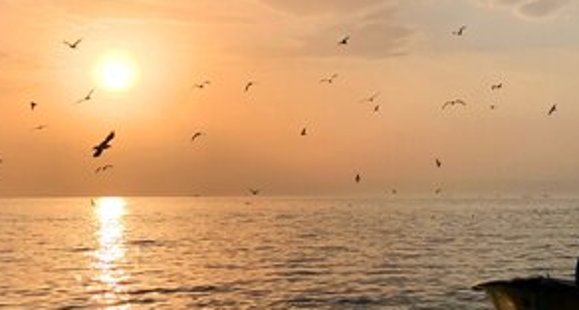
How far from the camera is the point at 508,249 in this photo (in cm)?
6329

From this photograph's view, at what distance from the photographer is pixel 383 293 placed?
35.0 metres

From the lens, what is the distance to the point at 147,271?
1993 inches

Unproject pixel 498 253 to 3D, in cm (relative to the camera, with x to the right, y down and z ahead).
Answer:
(1745, 823, 5880)

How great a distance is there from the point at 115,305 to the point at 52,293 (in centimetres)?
669

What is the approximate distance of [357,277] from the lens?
42468 millimetres

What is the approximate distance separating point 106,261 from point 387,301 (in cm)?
3345

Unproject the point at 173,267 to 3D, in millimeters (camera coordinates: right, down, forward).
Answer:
(-8616, 8430, 53659)

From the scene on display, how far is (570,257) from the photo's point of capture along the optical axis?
5684cm

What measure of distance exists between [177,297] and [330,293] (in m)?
7.72

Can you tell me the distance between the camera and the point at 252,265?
52.3 meters

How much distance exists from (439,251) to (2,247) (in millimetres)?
45331

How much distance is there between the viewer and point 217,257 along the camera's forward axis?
60.6 metres

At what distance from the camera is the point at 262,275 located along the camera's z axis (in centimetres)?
4525

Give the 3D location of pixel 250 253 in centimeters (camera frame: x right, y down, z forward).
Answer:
(-340, 881, 6371)

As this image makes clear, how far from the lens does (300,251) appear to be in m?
64.5

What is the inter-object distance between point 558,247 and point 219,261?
3261 centimetres

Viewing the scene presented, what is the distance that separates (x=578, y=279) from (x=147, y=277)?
1229 inches
